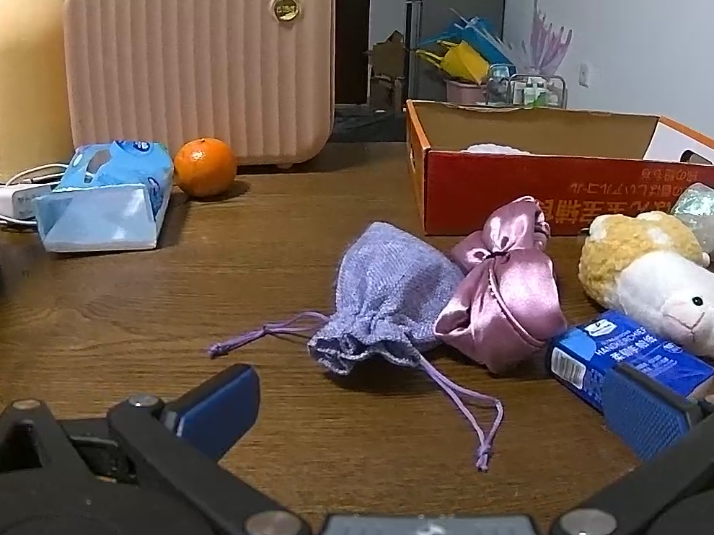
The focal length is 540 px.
**What's the distance between the lilac drawstring bag at <389, 306> and the pink case at <197, 64>? Give it in meters.**
0.378 meters

**Grasp planning: width of the pink satin bag at <508, 288>? Give it in meters.**
0.054 meters

**The yellow flask at <25, 58> — depth? Give it in meters.**
0.455 meters

**Please compute the straight-line distance between the pink satin bag at <508, 288> and the blue wipes pack at <103, 205>. Give it in meters.**
0.304 meters

